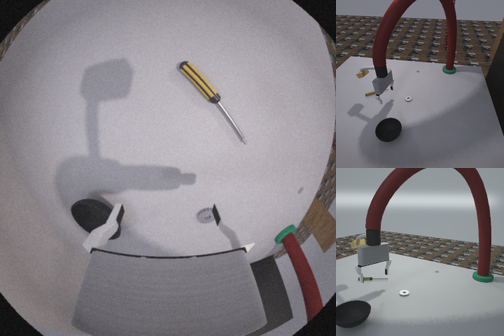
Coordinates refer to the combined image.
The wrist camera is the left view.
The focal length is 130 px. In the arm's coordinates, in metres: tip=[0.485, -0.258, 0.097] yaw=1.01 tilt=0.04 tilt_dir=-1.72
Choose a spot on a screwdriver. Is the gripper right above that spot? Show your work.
Screwdriver: at (208, 91)
Where the gripper would land: (169, 178)
Error right in the image: about 0.042 m
Error up in the image: about 0.120 m
Image right, in the arm's axes = (cos(yaw), sin(yaw)) = (cos(1.01), sin(1.01)) = (0.532, 0.847)
Image up, in the arm's axes = (-sin(yaw), cos(yaw)) = (-0.847, 0.532)
Move = error right * image right + error up * image up = 0.042 * (0.532, 0.847) + 0.120 * (-0.847, 0.532) = (-0.079, 0.099) m
Goal = tip + move = (0.485, -0.258) + (-0.079, 0.099) = (0.406, -0.159) m
Length of the move = sqrt((-0.079)^2 + 0.099^2) = 0.127 m
Lined up (within 0.02 m)? 0.127 >= 0.02, so no
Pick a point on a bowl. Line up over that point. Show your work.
Bowl: at (92, 215)
Where the gripper would land: (169, 178)
Error right in the image: about -0.166 m
Error up in the image: about -0.098 m
Image right, in the arm's axes = (cos(yaw), sin(yaw)) = (cos(1.01), sin(1.01)) = (0.532, 0.847)
Image up, in the arm's axes = (-sin(yaw), cos(yaw)) = (-0.847, 0.532)
Move = error right * image right + error up * image up = -0.166 * (0.532, 0.847) + (-0.098) * (-0.847, 0.532) = (-0.005, -0.193) m
Goal = tip + move = (0.485, -0.258) + (-0.005, -0.193) = (0.480, -0.451) m
Length of the move = sqrt((-0.005)^2 + (-0.193)^2) = 0.193 m
Lined up already (within 0.02 m)? 0.193 >= 0.02, so no
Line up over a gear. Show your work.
Gear: at (203, 214)
Where the gripper would land: (169, 178)
Error right in the image: about 0.060 m
Error up in the image: about -0.070 m
Image right, in the arm's axes = (cos(yaw), sin(yaw)) = (cos(1.01), sin(1.01)) = (0.532, 0.847)
Image up, in the arm's axes = (-sin(yaw), cos(yaw)) = (-0.847, 0.532)
Move = error right * image right + error up * image up = 0.060 * (0.532, 0.847) + (-0.070) * (-0.847, 0.532) = (0.091, 0.014) m
Goal = tip + move = (0.485, -0.258) + (0.091, 0.014) = (0.576, -0.244) m
Length of the move = sqrt(0.091^2 + 0.014^2) = 0.092 m
Lined up already (within 0.02 m)? 0.092 >= 0.02, so no
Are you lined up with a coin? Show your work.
Coin: at (300, 190)
Where the gripper would land: (169, 178)
Error right in the image: about 0.327 m
Error up in the image: about -0.041 m
Image right, in the arm's axes = (cos(yaw), sin(yaw)) = (cos(1.01), sin(1.01)) = (0.532, 0.847)
Image up, in the arm's axes = (-sin(yaw), cos(yaw)) = (-0.847, 0.532)
Move = error right * image right + error up * image up = 0.327 * (0.532, 0.847) + (-0.041) * (-0.847, 0.532) = (0.209, 0.255) m
Goal = tip + move = (0.485, -0.258) + (0.209, 0.255) = (0.694, -0.003) m
Length of the move = sqrt(0.209^2 + 0.255^2) = 0.330 m
Lined up (within 0.02 m)? 0.330 >= 0.02, so no
